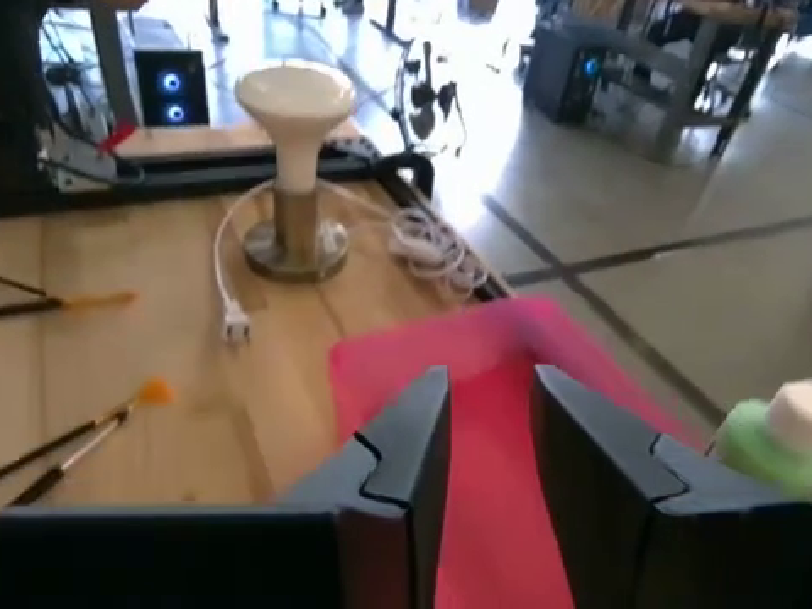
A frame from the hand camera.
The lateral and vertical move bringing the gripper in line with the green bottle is 0.136 m to the right and 0.087 m down.
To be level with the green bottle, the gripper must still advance 0.112 m.
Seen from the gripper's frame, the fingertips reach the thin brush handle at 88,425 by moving 0.246 m to the left, 0.146 m down and 0.208 m forward.
